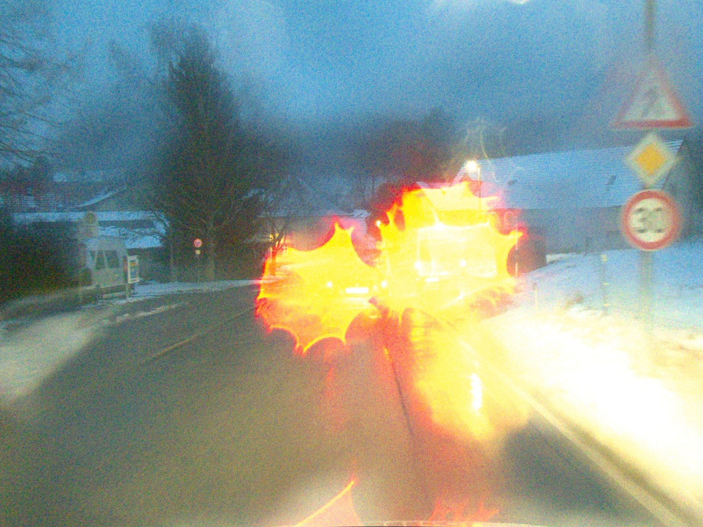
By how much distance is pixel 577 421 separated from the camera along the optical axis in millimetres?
6680

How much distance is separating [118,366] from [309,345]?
3320 mm

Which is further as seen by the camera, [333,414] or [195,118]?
[195,118]

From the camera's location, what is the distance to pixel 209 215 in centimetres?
4206

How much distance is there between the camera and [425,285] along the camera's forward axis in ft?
92.0

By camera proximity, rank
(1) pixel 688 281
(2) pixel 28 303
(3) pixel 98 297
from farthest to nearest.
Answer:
1. (3) pixel 98 297
2. (2) pixel 28 303
3. (1) pixel 688 281

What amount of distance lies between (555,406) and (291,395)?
9.84 feet

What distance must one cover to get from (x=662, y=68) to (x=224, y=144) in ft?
106

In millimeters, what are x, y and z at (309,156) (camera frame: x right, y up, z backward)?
(-2525, 6232, -43507)

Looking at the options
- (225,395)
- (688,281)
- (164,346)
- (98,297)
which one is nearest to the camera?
(225,395)

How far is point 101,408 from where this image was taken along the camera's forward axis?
860 cm

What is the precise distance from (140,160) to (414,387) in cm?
3489

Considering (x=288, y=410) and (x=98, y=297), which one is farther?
(x=98, y=297)

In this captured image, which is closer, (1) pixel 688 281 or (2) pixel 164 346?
(2) pixel 164 346

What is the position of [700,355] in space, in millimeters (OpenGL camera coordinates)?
(3694, -932, -7364)

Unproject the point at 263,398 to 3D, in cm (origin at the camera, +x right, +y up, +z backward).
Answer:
(-102, -150, -837)

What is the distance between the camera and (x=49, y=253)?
24.6 m

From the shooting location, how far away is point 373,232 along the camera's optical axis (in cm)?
7433

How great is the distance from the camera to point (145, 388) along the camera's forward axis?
32.3ft

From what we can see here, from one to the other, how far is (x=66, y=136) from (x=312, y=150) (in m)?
31.8

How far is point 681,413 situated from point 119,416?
19.0 feet

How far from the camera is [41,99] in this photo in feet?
42.2

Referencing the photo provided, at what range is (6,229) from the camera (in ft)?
65.4
